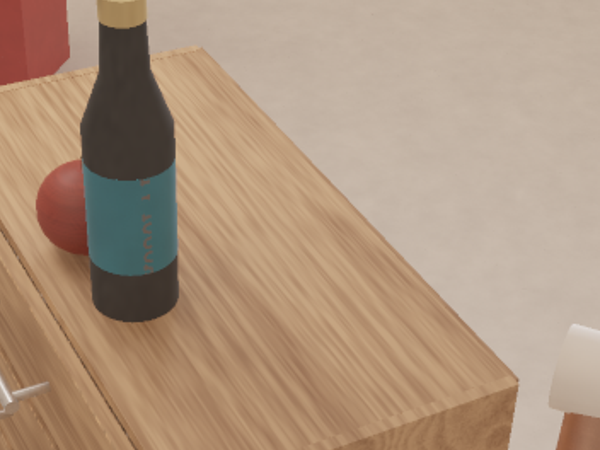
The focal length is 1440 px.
What is the depth value of the surface at column 426, row 334? Round it.
=> 98cm.
How far away from the viewer does the bottle at column 128, row 167 sit? Round it.
=> 91cm.
Looking at this photo, what's the depth of the surface at column 99, row 353? Round it.
=> 95cm.
What's the camera-distance offset of the surface at column 537, row 438 beyond the surface at column 236, row 295? Round it.
=> 171cm.
How far is the surface at column 16, row 282 from me, looking through this camera? Round it.
=> 103cm.
How far away from the viewer does the surface at column 426, row 428 sit? Round it.
=> 92cm.
Depth of the surface at column 41, row 251 from the viewer? Round it.
=> 104cm.
